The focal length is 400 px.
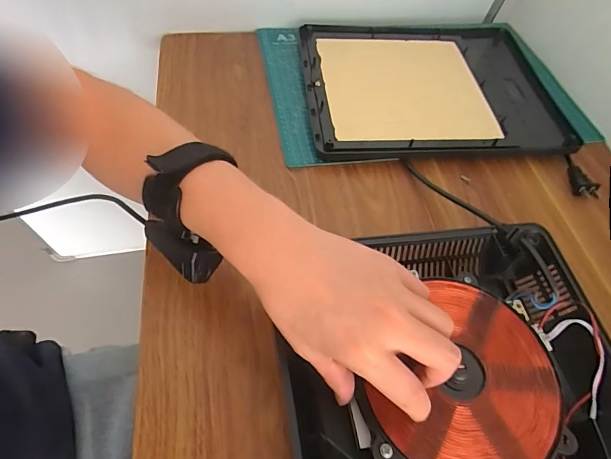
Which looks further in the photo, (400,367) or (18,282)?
(18,282)

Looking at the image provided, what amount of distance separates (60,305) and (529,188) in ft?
3.893

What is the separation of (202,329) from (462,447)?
0.748 ft

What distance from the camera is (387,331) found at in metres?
0.242

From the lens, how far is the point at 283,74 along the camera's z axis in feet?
1.858

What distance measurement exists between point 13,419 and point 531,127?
634mm

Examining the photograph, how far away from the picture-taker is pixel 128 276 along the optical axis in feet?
3.910

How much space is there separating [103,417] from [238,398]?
19.0cm

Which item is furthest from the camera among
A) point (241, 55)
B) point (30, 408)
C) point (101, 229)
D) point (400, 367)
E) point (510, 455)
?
point (101, 229)

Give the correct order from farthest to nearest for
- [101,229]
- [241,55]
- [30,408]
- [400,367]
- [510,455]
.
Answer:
[101,229] → [241,55] → [30,408] → [510,455] → [400,367]

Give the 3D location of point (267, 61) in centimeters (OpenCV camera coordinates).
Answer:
(-5.6, -24.9, 58.8)

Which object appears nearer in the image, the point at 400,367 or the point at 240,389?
the point at 400,367

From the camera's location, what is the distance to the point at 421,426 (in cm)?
28.2

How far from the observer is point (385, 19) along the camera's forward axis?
73.5cm

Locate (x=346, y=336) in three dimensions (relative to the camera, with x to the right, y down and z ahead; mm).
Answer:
(25, 64, 237)

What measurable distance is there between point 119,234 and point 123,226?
1.75 inches

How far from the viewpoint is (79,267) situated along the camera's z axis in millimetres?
1175

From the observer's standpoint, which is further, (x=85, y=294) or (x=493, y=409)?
(x=85, y=294)

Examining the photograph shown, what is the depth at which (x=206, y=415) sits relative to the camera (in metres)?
0.318

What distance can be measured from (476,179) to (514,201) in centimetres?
5.4

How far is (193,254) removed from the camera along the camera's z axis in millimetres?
310

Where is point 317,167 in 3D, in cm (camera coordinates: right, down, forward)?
(1.4, -7.4, 47.5)

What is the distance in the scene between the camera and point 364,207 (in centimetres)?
46.3
